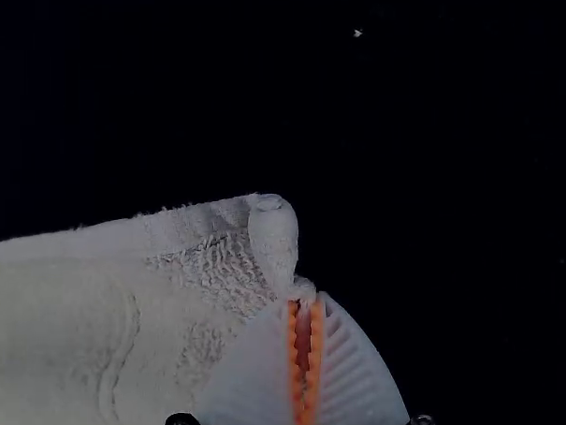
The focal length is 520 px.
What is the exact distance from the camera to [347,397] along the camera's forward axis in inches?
3.62

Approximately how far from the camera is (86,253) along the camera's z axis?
0.162 meters

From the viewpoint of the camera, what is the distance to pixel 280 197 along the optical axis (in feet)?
0.549

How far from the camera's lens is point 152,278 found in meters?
0.156

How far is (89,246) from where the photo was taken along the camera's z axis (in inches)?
6.39

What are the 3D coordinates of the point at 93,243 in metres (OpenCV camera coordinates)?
(-0.063, 0.010, 0.162)

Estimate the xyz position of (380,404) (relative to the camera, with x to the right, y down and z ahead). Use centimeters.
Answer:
(1.8, 3.6, 9.0)

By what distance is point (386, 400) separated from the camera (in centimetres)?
9.0

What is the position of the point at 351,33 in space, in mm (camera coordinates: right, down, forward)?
(23, -61, 165)

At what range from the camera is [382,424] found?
0.087 metres

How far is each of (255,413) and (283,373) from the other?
0.034 feet

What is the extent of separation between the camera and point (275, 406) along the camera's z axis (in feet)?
0.302

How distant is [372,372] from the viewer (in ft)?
0.311
